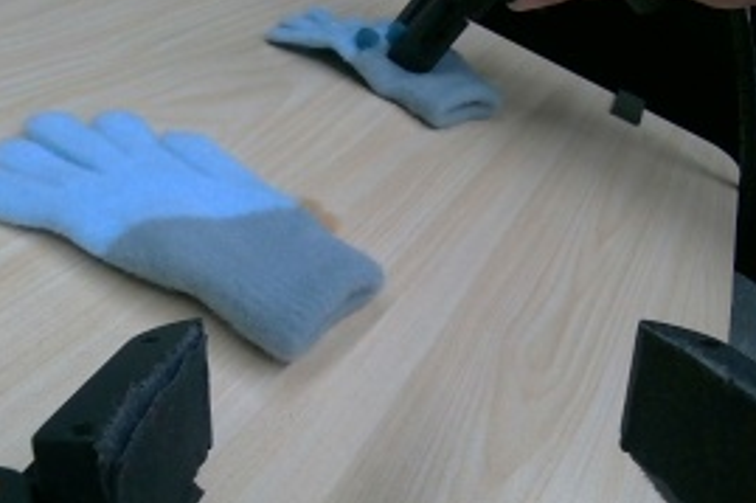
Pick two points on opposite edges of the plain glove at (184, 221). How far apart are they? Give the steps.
Real size: about 13.5 cm
Opposite edges: (10, 138), (360, 305)
Size in the image = sqrt((360 - 10)^2 + (305 - 138)^2) = 388 px
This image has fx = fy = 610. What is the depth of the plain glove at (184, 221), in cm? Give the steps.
Depth = focal length * real size / size in the image = 610 * 13.5 / 388 = 21.2 cm
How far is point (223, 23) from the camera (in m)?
0.328
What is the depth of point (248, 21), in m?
0.339
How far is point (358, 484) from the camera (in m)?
0.164
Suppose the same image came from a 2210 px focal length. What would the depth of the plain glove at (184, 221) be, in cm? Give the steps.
Depth = focal length * real size / size in the image = 2210 * 13.5 / 388 = 76.9 cm
